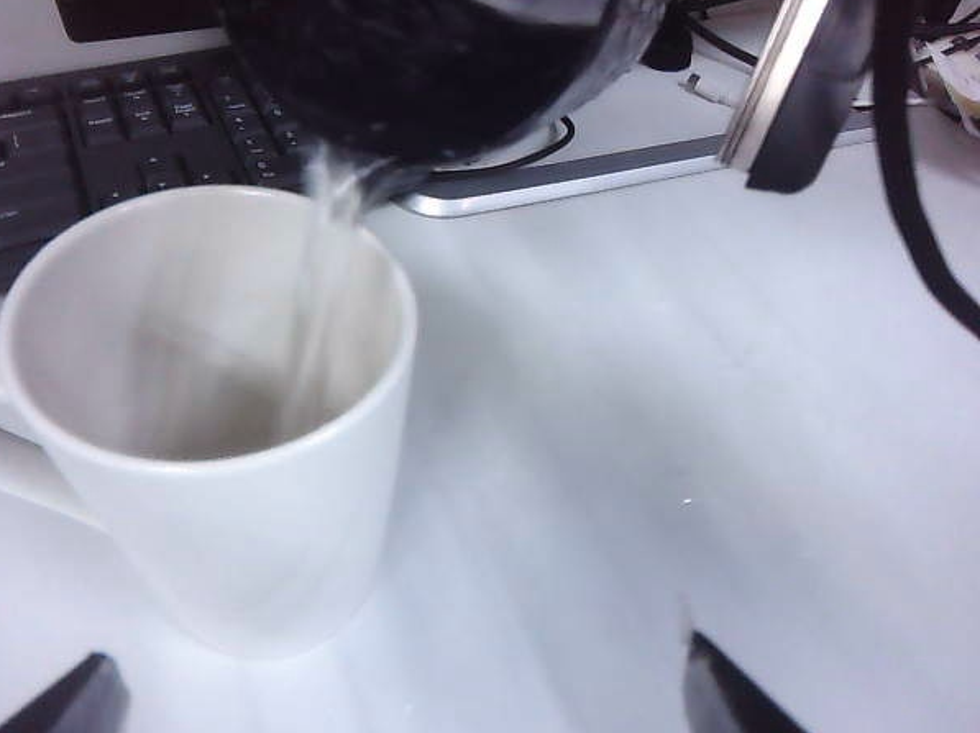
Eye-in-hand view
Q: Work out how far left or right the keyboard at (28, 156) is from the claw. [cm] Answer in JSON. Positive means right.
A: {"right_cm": -18.2}
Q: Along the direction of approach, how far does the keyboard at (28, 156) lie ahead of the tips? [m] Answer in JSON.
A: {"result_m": 0.260}
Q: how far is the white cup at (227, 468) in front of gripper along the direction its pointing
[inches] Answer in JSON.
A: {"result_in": 1.8}
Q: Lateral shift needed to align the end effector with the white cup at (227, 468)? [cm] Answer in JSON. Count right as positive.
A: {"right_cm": -3.5}
